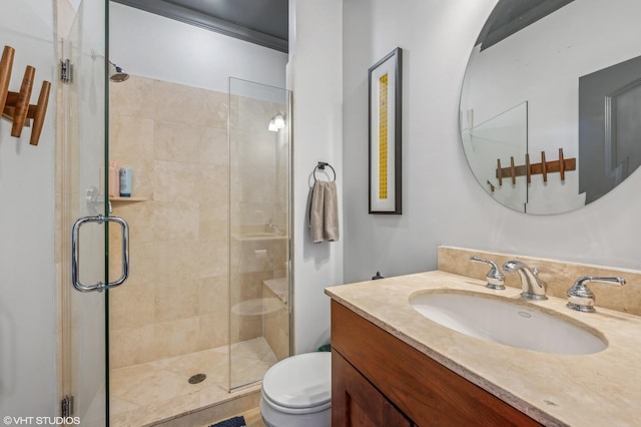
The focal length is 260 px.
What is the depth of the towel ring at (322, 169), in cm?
178.7
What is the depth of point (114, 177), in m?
1.84
